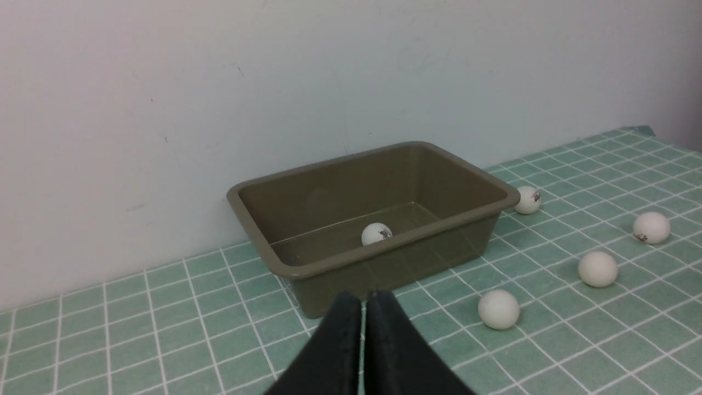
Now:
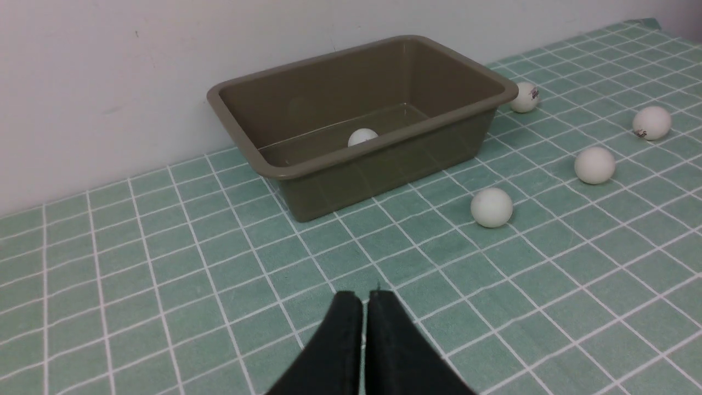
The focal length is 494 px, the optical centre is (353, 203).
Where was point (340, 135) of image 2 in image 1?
[352, 230]
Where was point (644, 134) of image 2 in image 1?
[644, 238]
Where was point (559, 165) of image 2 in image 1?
[563, 267]
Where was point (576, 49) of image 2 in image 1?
[574, 154]
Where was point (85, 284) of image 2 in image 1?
[95, 379]
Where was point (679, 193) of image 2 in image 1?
[683, 298]
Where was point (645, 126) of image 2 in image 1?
[645, 231]
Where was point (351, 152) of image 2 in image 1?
[362, 253]
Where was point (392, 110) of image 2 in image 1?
[401, 208]
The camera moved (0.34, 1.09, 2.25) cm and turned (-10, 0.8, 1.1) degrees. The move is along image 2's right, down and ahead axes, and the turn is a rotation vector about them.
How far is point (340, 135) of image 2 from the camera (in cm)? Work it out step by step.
In image 1: (352, 230)
Lens distortion: small
Corrected for the turn = (352, 230) rotated by (10, -0.8, -1.1) degrees = (345, 144)
Shift in y = 144 − 135 = 9 px, too small to triangulate
Depth ≈ 66.9 cm
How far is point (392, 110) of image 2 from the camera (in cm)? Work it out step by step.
In image 1: (401, 208)
Lens distortion: small
Corrected for the turn = (401, 208) rotated by (10, -0.8, -1.1) degrees = (394, 120)
Shift in y = 120 − 110 = 10 px
Pixels from centre = 120 − 203 = -83 px
Depth = (focal length × move down − pixels from centre × move ahead) ÷ shift = (494 × 1.09 − (-83) × 2.25) ÷ 10 = (538.46 − (-186.75)) ÷ 10 = 725.21 ÷ 10 = 72.5 cm
